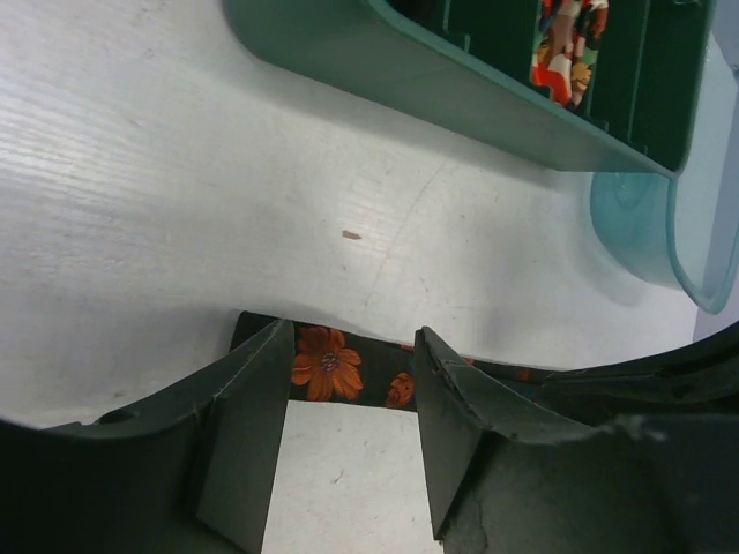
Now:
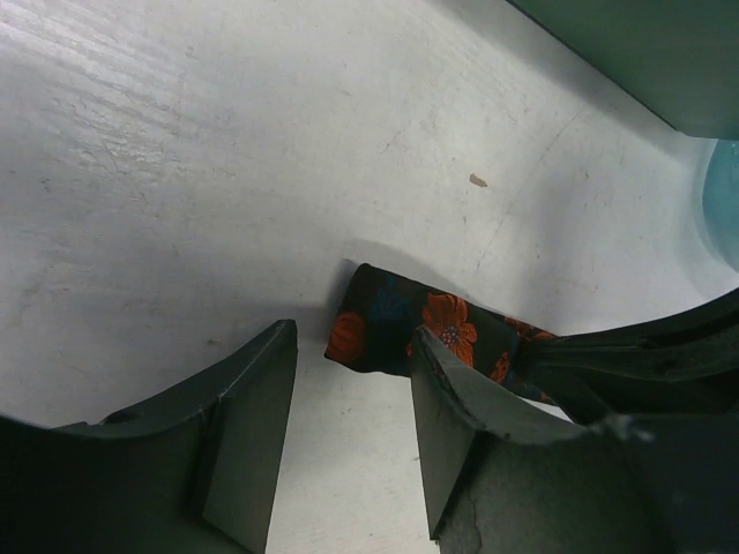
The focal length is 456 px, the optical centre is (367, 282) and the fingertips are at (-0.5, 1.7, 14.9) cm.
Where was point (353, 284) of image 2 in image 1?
[237, 330]
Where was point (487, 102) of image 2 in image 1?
[348, 171]
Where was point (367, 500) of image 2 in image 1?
[290, 523]
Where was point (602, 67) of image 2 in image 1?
[456, 129]
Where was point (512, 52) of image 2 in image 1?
[364, 130]
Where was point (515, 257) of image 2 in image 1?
[403, 293]
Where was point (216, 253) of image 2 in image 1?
[114, 321]
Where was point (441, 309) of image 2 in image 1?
[316, 340]
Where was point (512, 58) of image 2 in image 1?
[365, 134]
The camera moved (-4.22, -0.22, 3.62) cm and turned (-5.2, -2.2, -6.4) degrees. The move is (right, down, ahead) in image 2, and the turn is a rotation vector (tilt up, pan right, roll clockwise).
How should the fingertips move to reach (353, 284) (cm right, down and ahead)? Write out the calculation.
Same point in image 1: (237, 330)
Lens distortion: small
With the camera's turn undone = (237, 330) rotated by (5.2, 2.2, 6.4) degrees = (254, 275)
Parallax in x = 254 - 353 = -99 px
Pixels from centre = 254 - 367 = -113 px
Depth = (focal length × move right - pixels from centre × move ahead) / parallax = (456 × (-4.22) - (-113) × 3.62) / (-99) = (-1924.32 - (-409.06)) / (-99) = -1515.26 / (-99) = 15.3 cm
Right of the camera = (x - centre x) × depth / focal length = (353 - 367) × 15.3 / 456 = -0.5 cm
Down from the camera = (y - centre y) × depth / focal length = (284 - 282) × 15.3 / 456 = 0.1 cm
From the fingertips = (right, down, depth) - fingertips = (-0.5, 0.1, 15.3) - (-0.5, 1.7, 14.9) = (0.0, -1.6, 0.4) cm
Between the fingers? maybe
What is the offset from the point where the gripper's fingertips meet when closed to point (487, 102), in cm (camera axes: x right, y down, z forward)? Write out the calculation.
Same point in image 1: (348, 171)
Lens distortion: small
With the camera's turn undone = (348, 171) rotated by (5.2, 2.2, 6.4) degrees = (380, 126)
Parallax in x = 380 - 487 = -107 px
Pixels from centre = 380 - 367 = 13 px
Depth = (focal length × move right - pixels from centre × move ahead) / parallax = (456 × (-4.22) - 13 × 3.62) / (-107) = (-1924.32 - 47.06) / (-107) = -1971.38 / (-107) = 18.4 cm
Right of the camera = (x - centre x) × depth / focal length = (487 - 367) × 18.4 / 456 = 4.8 cm
Down from the camera = (y - centre y) × depth / focal length = (102 - 282) × 18.4 / 456 = -7.3 cm
From the fingertips = (right, down, depth) - fingertips = (4.8, -7.3, 18.4) - (-0.5, 1.7, 14.9) = (5.3, -9.0, 3.5) cm
Between the fingers? no
